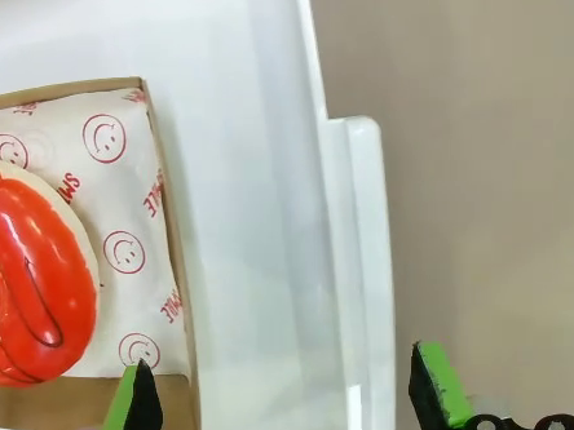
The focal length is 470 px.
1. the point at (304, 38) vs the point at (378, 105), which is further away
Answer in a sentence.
Measured from the camera, the farther of the point at (304, 38) and the point at (378, 105) is the point at (378, 105).
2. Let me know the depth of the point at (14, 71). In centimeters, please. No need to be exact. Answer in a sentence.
In camera coordinates, the point at (14, 71) has a depth of 15cm.
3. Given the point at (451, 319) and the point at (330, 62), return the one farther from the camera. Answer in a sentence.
Between the point at (330, 62) and the point at (451, 319), the one that lies farther from the camera is the point at (451, 319).
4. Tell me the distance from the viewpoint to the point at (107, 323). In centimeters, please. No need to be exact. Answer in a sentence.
The point at (107, 323) has a depth from the camera of 18cm.
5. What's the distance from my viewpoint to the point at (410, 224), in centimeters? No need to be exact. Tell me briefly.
The point at (410, 224) is at a depth of 18cm.
